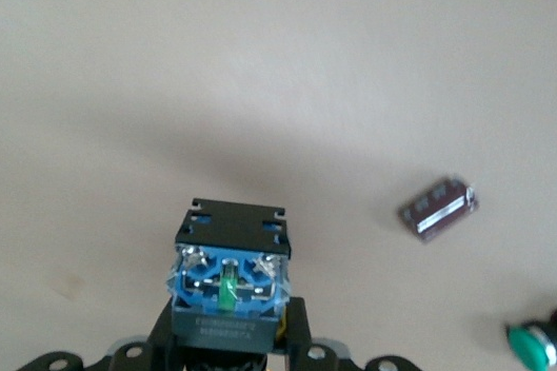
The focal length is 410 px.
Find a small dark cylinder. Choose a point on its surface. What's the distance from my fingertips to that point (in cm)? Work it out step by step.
Where the fingertips would meet: at (239, 320), depth ≈ 16.4 cm
Small dark cylinder: at (438, 210), depth ≈ 30.8 cm
Forward = object depth - fingertip depth = 30.8 - 16.4 = 14.4 cm
Right of the fingertips ≈ 14.2 cm
Down from the fingertips ≈ -3.1 cm
Straight-line distance = sqrt(forward^2 + right^2 + down^2) = sqrt(14.4^2 + 14.2^2 + (-3.1)^2) = 20.5 cm
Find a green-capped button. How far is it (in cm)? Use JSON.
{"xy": [545, 345], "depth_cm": 31.9}
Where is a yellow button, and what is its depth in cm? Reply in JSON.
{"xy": [227, 313], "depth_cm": 13.0}
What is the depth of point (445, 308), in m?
0.343
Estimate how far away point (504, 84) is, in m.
0.316
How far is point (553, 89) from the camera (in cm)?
31.6
